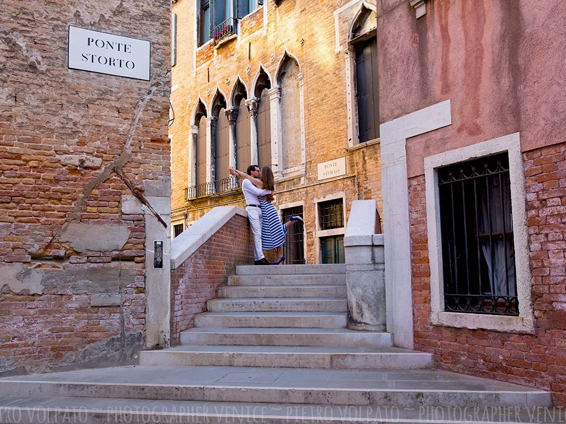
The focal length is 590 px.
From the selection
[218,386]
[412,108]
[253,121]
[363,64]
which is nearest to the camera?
[218,386]

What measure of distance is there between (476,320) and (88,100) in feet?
15.8

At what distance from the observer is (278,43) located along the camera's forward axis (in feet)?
52.6

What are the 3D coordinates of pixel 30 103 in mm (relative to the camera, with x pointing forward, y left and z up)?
(6414, 2776, 1192)

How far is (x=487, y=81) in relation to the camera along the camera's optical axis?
18.7 feet

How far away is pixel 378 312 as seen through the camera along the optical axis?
6720mm

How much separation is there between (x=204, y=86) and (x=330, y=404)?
1543 centimetres

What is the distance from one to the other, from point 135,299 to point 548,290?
4.31 meters

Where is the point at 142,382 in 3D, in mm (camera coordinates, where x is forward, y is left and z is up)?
(5618, 1346, -1643)

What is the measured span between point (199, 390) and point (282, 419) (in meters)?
0.98

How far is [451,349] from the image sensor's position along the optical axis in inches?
232

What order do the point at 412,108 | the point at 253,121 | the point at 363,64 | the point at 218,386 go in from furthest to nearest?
the point at 253,121 > the point at 363,64 > the point at 412,108 > the point at 218,386

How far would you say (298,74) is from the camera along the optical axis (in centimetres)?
1536

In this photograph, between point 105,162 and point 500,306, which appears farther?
point 105,162

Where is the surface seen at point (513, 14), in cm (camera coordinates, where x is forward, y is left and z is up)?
(548, -215, 184)

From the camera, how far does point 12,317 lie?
614 cm

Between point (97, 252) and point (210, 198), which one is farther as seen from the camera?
point (210, 198)

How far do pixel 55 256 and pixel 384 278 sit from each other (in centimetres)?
368

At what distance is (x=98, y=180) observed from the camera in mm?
6676

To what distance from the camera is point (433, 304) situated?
6.12 m

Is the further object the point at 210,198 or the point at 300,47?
the point at 210,198

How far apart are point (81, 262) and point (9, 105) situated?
6.13ft

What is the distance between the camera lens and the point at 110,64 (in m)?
6.84
